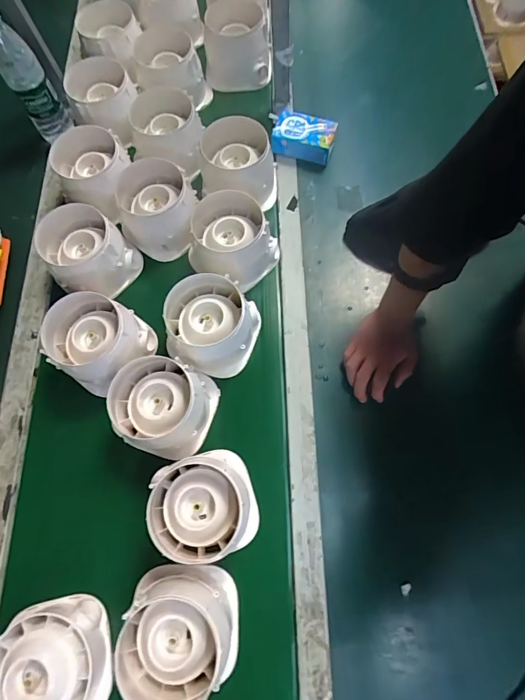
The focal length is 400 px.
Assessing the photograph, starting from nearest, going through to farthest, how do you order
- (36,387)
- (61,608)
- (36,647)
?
(36,647)
(61,608)
(36,387)

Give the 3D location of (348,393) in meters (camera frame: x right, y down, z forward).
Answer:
(0.131, 0.066, 0.602)

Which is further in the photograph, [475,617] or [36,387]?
[36,387]

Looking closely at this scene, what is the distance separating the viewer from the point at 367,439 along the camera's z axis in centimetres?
58.7

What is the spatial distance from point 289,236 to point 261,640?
2.317 feet

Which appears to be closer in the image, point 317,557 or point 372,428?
point 317,557

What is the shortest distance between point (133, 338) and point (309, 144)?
454 mm

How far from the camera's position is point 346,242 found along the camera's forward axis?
2.265 ft

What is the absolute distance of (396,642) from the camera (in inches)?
19.78

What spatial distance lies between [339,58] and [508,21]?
90.5 centimetres

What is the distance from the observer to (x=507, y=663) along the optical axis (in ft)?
1.567

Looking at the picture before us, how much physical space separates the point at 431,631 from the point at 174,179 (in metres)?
0.779

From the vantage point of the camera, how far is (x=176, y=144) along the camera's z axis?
2.226 feet

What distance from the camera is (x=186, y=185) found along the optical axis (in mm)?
637

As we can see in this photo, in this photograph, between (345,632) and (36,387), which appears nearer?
(345,632)

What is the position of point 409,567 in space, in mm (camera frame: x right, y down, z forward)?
(201, 297, 539)

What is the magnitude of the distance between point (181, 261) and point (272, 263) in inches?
6.30

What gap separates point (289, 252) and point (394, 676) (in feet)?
2.002

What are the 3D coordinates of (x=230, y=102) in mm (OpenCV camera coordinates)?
(-67, -517, 826)

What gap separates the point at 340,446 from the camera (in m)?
0.587

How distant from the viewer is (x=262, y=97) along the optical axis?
0.856 m

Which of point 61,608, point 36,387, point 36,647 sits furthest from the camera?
point 36,387

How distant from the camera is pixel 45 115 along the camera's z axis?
719 mm
